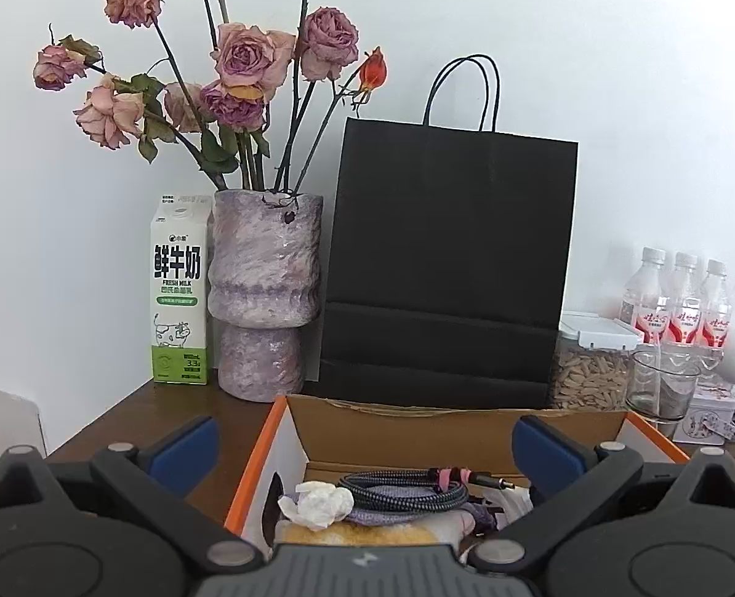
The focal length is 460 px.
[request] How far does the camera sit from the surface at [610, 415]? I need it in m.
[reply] 0.381 metres.
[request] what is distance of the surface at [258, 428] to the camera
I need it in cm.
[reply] 45.4 centimetres.
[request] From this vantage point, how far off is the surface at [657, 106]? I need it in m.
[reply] 0.510 metres.
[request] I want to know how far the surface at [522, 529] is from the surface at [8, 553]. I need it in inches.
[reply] 3.2 inches.
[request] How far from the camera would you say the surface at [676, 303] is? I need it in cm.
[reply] 51.6 centimetres.
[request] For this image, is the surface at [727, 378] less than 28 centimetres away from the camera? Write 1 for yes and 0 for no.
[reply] 0
